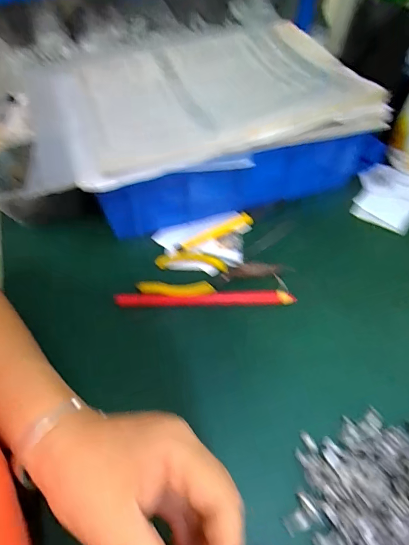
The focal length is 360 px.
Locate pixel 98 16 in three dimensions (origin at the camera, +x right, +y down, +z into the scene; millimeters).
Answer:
(-644, -1559, 2204)

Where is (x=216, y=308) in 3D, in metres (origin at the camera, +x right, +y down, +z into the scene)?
(0.011, 0.033, 0.334)

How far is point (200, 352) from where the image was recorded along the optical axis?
33.5cm

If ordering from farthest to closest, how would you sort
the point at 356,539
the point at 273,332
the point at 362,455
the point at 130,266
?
the point at 130,266 > the point at 273,332 > the point at 362,455 > the point at 356,539

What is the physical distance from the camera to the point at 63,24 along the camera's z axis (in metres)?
2.281

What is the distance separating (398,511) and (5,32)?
2.641 meters

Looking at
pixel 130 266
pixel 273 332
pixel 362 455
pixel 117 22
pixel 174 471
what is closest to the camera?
pixel 174 471

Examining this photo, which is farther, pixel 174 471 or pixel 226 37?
pixel 226 37

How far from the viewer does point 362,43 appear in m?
0.354

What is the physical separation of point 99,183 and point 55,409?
182 millimetres

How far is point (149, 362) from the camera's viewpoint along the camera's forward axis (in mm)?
337

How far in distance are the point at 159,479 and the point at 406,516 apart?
0.157 meters

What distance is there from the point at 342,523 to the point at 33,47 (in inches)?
105.80

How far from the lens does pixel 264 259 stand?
35.9cm

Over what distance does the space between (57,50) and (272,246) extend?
2260 millimetres

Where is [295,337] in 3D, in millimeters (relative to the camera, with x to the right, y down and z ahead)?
(82, 59, 329)

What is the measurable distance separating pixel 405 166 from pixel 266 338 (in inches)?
10.35

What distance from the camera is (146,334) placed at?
1.104ft

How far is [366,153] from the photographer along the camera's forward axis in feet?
1.313

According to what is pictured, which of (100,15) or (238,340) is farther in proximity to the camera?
(100,15)

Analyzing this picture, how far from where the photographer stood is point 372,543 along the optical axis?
21.8 cm

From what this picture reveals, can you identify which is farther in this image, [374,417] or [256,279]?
[256,279]

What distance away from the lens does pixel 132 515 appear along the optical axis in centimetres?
16.8
